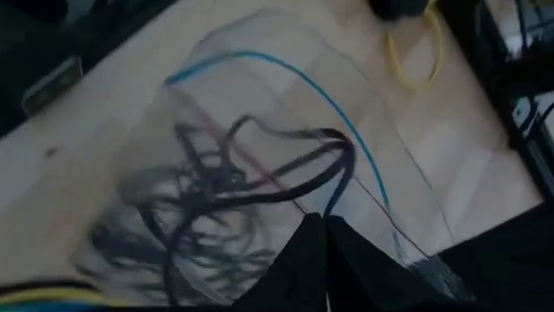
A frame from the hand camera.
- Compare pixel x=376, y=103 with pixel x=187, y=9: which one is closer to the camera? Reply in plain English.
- In the depth comparison of pixel x=376, y=103 and pixel x=187, y=9, the closer one is pixel x=187, y=9.
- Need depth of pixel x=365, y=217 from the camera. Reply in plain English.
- Relative to the camera, pixel x=365, y=217 sits at a depth of 39.2 centimeters.
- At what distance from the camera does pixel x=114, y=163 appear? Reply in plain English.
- The distance from the camera to pixel x=114, y=163 is 26.4 centimeters.
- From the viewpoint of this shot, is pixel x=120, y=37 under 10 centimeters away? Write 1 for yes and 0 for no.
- 0
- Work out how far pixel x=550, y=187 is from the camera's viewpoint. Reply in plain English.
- Pixel x=550, y=187 has a depth from the camera of 60.9 centimeters.
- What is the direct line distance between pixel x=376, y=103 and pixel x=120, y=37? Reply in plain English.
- The distance of pixel x=376, y=103 from pixel x=120, y=37 is about 27.3 centimeters.
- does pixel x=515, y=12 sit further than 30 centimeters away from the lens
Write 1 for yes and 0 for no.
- 1
